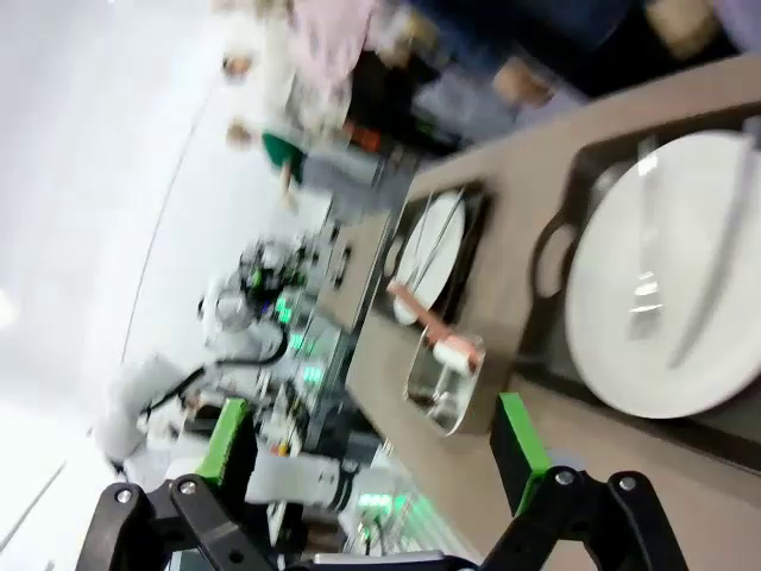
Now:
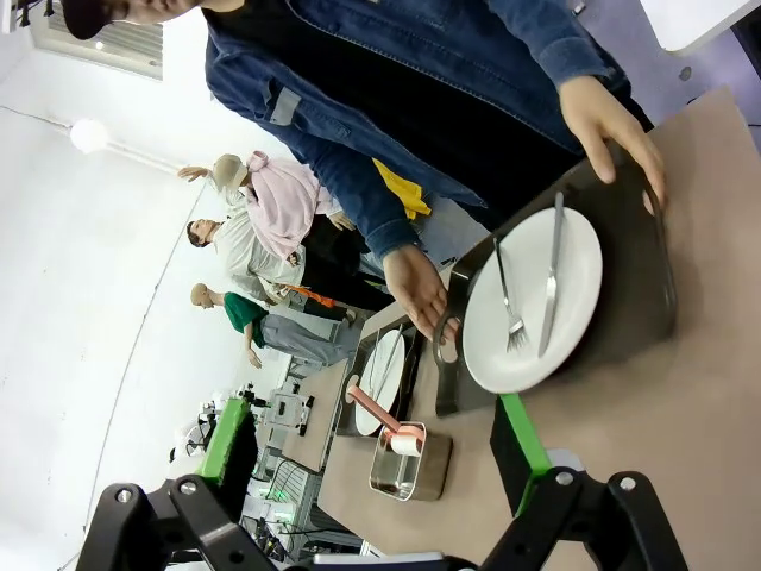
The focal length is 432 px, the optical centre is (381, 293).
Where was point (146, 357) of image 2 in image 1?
[181, 204]
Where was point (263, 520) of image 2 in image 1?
[290, 384]
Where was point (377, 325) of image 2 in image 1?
[430, 184]
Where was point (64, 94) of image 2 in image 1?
out of view
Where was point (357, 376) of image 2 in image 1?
[400, 242]
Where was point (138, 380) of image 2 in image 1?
[172, 228]
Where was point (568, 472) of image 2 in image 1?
on the gripper
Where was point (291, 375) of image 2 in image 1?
[331, 218]
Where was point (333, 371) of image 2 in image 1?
[373, 225]
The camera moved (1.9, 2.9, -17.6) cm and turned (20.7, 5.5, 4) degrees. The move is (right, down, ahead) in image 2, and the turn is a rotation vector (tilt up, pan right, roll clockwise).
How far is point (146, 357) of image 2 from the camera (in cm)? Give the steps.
Match in image 1: (181, 204)
Lens distortion: too large to triangulate
Depth: about 395.2 cm
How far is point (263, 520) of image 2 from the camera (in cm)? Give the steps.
Match in image 1: (290, 384)
Lens distortion: too large to triangulate
Depth: about 191.2 cm
